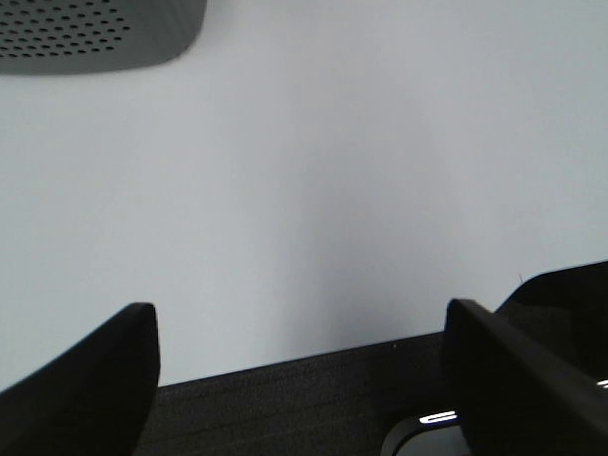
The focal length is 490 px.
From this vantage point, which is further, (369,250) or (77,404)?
(369,250)

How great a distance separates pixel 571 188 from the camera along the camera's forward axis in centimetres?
35.3

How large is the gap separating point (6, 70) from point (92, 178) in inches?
4.25

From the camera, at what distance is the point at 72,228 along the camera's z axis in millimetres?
372

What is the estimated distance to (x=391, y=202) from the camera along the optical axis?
36.0cm

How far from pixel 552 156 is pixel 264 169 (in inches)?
8.29

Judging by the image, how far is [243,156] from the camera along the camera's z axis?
0.373 metres

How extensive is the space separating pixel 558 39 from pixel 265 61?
22.5cm

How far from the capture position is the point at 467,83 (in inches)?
14.63

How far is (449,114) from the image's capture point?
14.50 inches

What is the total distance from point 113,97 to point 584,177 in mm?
360

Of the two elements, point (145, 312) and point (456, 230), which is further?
point (456, 230)

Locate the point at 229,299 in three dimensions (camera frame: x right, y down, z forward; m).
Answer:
(-0.053, 0.051, 0.354)

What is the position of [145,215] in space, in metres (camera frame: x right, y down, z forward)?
(-0.119, -0.009, 0.370)

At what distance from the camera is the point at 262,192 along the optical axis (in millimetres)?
367

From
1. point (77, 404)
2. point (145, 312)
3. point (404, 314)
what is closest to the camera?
point (77, 404)

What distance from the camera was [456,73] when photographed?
0.373 metres

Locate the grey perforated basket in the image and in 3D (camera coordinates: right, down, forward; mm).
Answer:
(84, 30), at (-143, -128, 315)
